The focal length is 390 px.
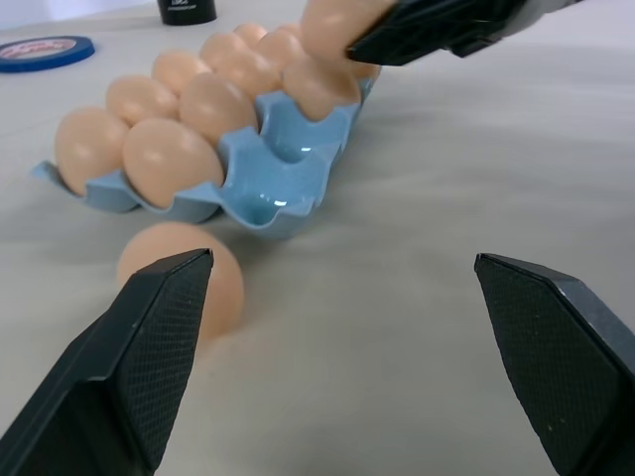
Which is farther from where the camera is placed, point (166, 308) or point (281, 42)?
point (281, 42)

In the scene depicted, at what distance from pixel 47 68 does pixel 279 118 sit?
1.209ft

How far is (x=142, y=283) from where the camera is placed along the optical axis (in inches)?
2.85

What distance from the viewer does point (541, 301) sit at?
0.243ft

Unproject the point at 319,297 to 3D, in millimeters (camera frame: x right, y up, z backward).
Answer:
(1, -24, -161)

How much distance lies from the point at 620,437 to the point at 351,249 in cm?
13.3

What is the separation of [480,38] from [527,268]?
0.141 m

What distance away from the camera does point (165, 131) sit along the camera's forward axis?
176 mm

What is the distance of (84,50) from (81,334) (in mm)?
508

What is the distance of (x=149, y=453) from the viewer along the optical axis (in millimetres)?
65

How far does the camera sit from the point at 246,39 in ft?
0.963

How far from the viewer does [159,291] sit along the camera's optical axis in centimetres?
7.1

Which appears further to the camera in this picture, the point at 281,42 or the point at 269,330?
the point at 281,42

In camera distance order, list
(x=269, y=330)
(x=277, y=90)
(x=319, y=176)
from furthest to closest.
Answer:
1. (x=277, y=90)
2. (x=319, y=176)
3. (x=269, y=330)

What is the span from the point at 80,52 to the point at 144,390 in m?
0.512

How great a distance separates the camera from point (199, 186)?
0.168 m

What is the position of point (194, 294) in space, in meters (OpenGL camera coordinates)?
(-0.028, -0.013, -0.090)

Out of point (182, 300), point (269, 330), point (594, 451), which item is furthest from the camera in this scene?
point (269, 330)

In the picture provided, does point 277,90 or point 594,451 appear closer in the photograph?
point 594,451

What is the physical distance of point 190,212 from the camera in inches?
7.32

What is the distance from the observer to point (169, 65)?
22.8cm

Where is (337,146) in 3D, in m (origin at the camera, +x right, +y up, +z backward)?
(0.010, 0.046, -0.193)

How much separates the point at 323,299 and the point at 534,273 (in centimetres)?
9.3
